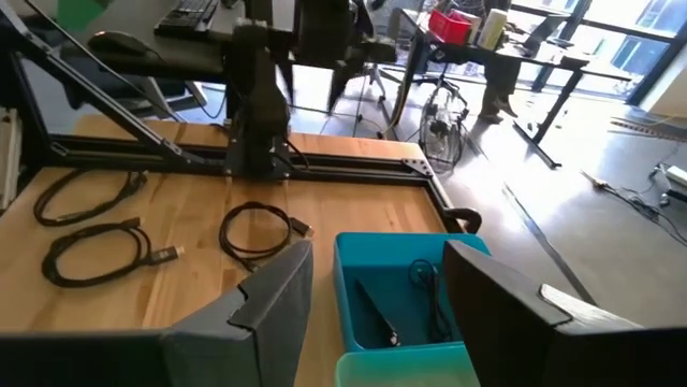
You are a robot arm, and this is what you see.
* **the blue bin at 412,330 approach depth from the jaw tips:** 30.4 centimeters
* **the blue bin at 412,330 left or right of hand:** Right
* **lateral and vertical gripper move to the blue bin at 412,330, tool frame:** Right 7.9 centimeters / down 30.5 centimeters
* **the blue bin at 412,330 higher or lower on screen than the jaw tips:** Lower
